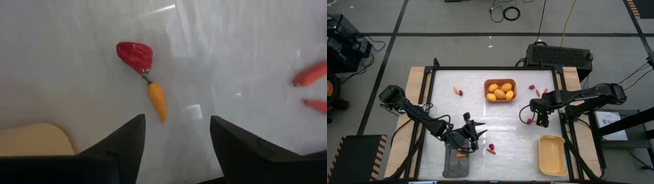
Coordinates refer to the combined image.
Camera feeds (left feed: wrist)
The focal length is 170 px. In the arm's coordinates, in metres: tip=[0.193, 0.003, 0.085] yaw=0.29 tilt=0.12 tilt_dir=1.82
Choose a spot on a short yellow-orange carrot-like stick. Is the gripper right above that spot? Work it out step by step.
Short yellow-orange carrot-like stick: at (157, 100)
Spot straight below the gripper: (173, 90)
Gap right in the image ≈ -0.020 m
Gap up in the image ≈ -0.010 m
Image right, in the arm's axes = (cos(yaw), sin(yaw)) = (cos(0.29), sin(0.29)) = (0.958, 0.286)
Image up, in the arm's axes = (-sin(yaw), cos(yaw)) = (-0.286, 0.958)
Move = gap right · image right + gap up · image up = -0.020 · (0.958, 0.286) + (-0.010) · (-0.286, 0.958) = (-0.016, -0.015) m
Target = tip + move = (0.193, 0.003) + (-0.016, -0.015) = (0.177, -0.012) m
Length of the move = √((-0.016)² + (-0.015)²) = 0.022 m
Lined up (within 0.02 m)? 0.022 ≥ 0.02, so no
